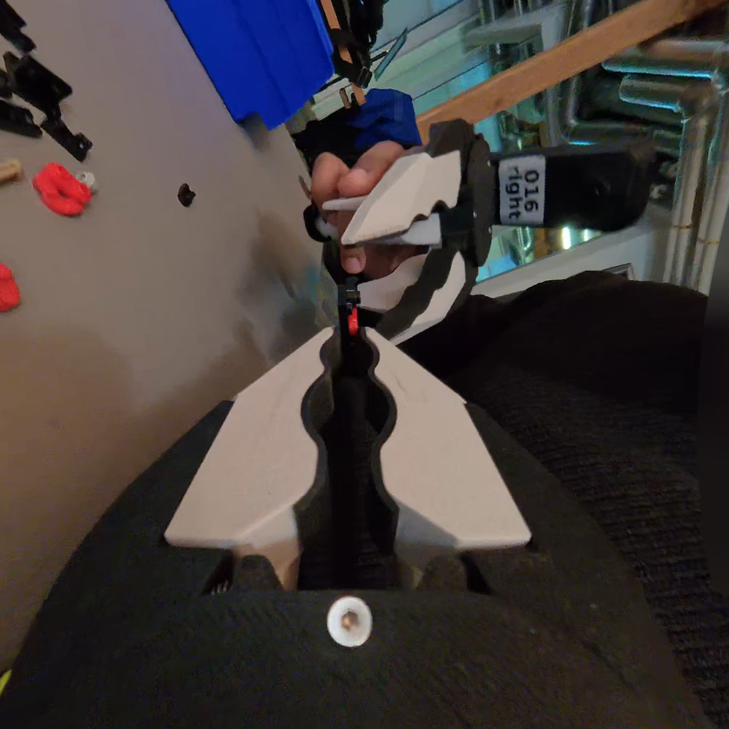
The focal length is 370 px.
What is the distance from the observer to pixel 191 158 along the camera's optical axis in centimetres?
24.7

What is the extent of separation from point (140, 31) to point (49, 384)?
0.257m

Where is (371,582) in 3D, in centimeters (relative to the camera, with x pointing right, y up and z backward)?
(0.3, -11.0, -18.7)

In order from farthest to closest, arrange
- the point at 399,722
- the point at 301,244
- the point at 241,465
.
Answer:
the point at 301,244 → the point at 241,465 → the point at 399,722

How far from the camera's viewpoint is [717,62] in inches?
77.75

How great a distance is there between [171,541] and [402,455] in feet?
0.151

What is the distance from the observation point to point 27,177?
5.06 inches

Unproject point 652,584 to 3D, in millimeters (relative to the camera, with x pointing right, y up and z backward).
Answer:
(123, -95, -163)

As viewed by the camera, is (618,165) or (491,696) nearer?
(491,696)

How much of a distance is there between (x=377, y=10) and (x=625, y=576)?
1.834m

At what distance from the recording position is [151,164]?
0.202 meters

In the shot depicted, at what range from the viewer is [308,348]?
0.117 meters

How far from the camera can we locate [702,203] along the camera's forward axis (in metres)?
2.304

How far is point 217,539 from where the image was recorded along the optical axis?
63mm

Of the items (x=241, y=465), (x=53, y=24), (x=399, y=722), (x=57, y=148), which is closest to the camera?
(x=399, y=722)

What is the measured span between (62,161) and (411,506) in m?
0.182

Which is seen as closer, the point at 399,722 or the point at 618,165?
the point at 399,722

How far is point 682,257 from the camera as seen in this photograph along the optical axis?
2550 mm

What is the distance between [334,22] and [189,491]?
1.677 m

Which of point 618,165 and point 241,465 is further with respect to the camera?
point 618,165

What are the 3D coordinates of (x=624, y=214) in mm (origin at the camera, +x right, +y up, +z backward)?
(139, 80, -207)

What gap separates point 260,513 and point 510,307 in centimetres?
36.6

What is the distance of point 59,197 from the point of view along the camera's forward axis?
13.5 centimetres
